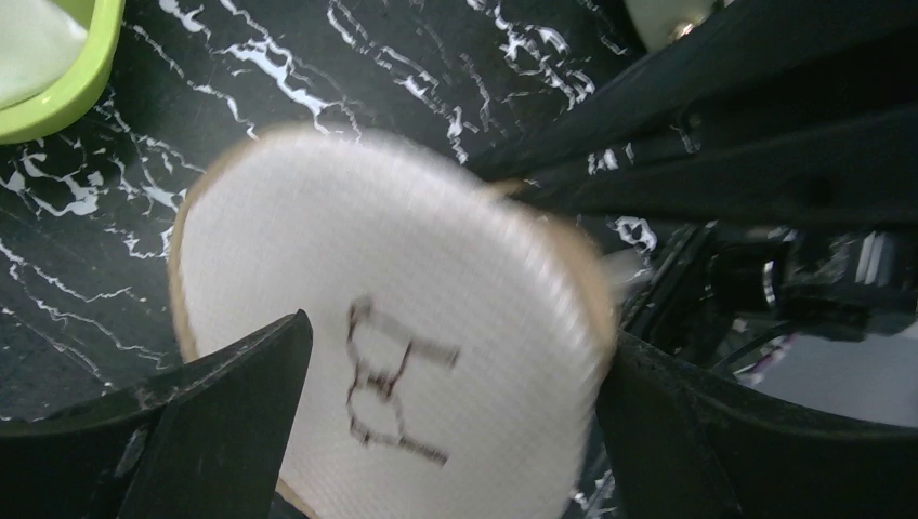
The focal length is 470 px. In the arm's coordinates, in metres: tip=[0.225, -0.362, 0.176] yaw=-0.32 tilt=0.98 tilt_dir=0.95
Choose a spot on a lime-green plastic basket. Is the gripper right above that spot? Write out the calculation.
Lime-green plastic basket: at (39, 116)
Where the gripper would land: (444, 322)
Offset right in the image ≈ -0.134 m
Offset up in the image ≈ 0.078 m
Image right, in the arm's axes = (cos(yaw), sin(yaw)) = (cos(-0.32), sin(-0.32)) = (0.949, -0.315)
Image up, in the arm's axes = (-sin(yaw), cos(yaw)) = (0.315, 0.949)
Move = offset right × image right + offset up × image up = -0.134 × (0.949, -0.315) + 0.078 × (0.315, 0.949) = (-0.103, 0.116) m
Goal = tip + move = (0.225, -0.362) + (-0.103, 0.116) = (0.122, -0.246) m
Distance to move = √((-0.103)² + 0.116²) = 0.155 m
Lined up (within 0.02 m)? 0.155 ≥ 0.02, so no
